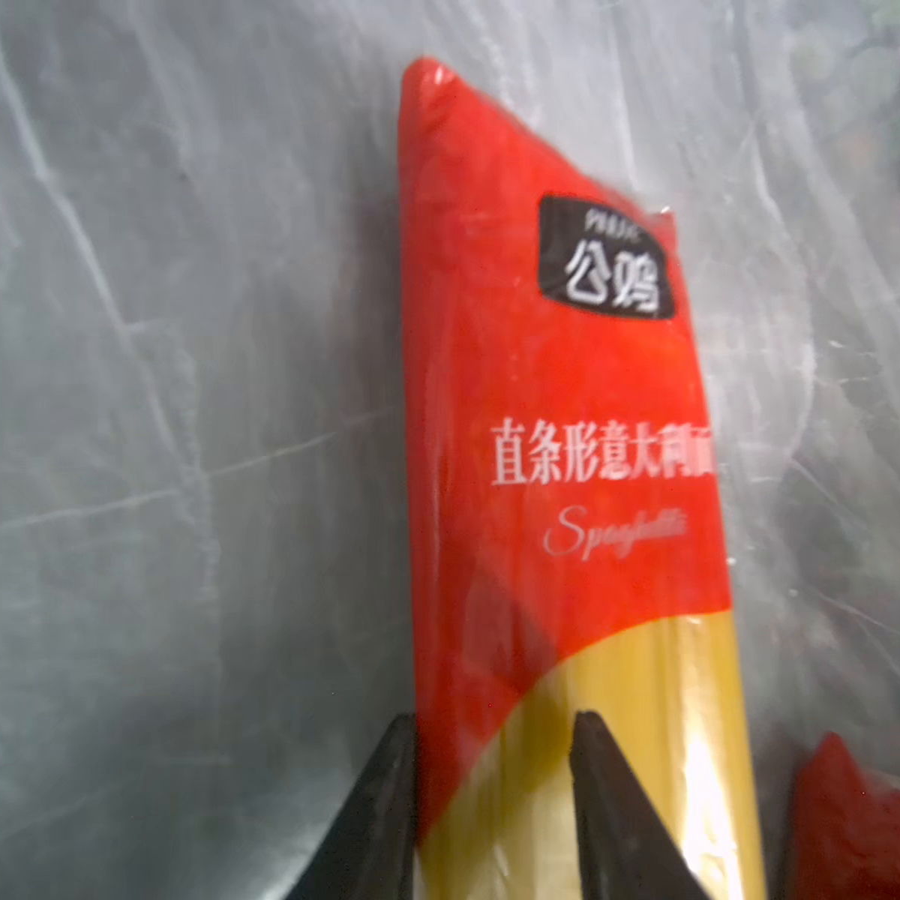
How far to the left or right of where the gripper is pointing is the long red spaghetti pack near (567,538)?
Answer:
1.1cm to the right
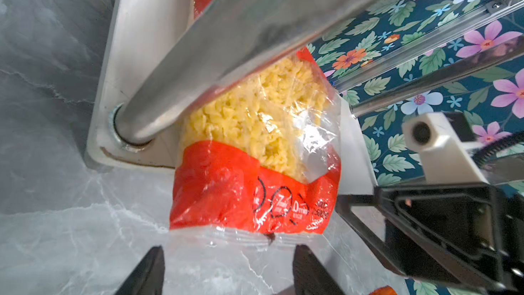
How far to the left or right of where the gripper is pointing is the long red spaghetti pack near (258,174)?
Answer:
1.4cm to the right
